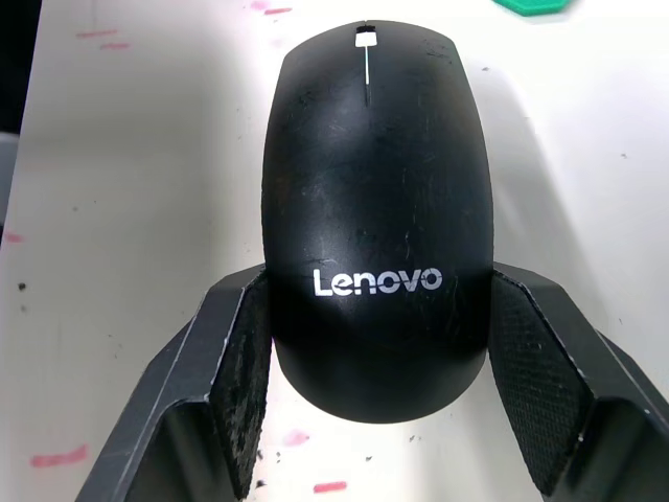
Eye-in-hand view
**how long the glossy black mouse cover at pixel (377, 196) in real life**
9.7 centimeters

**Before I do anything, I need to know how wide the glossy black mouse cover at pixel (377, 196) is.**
5.1 centimeters

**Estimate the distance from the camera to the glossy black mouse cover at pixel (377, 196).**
8.4 centimeters

